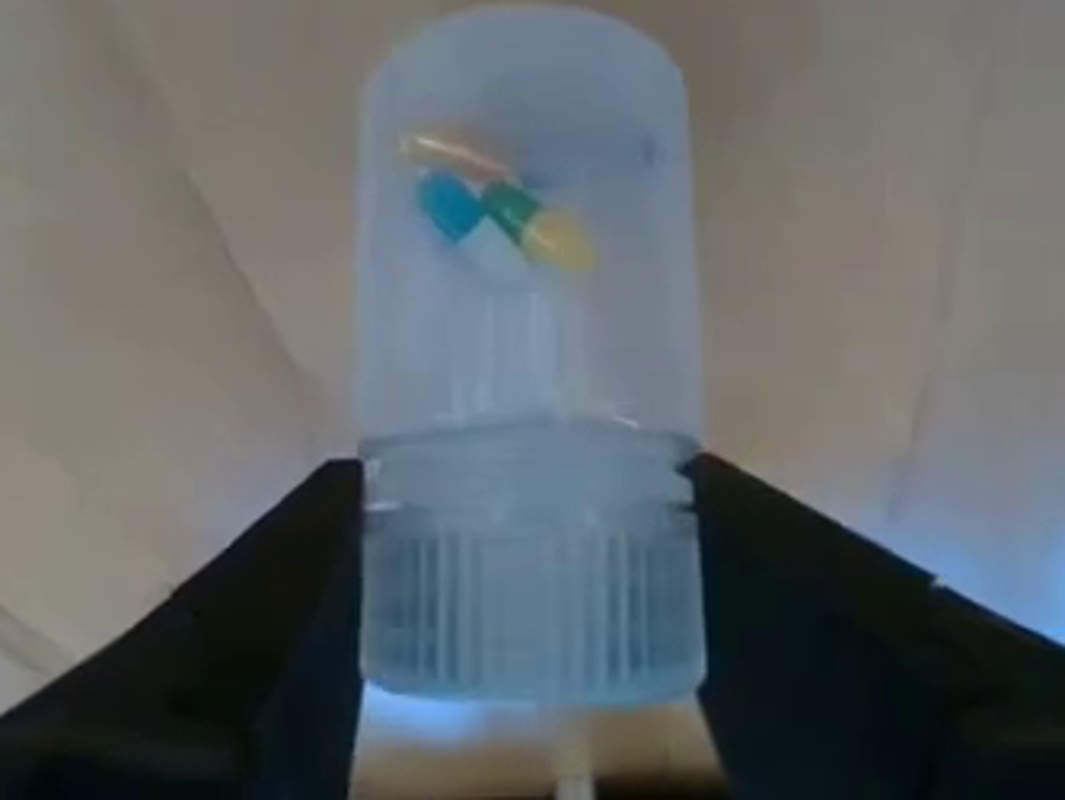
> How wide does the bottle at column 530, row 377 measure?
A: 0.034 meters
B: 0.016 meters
A
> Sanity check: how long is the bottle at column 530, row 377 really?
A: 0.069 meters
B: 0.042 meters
A
